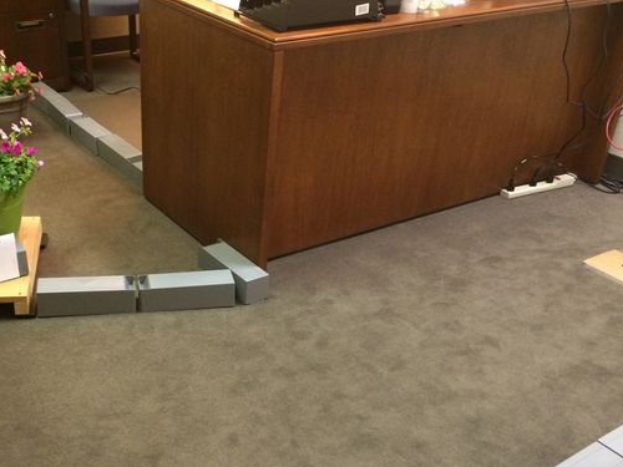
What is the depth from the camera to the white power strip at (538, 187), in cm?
309.0
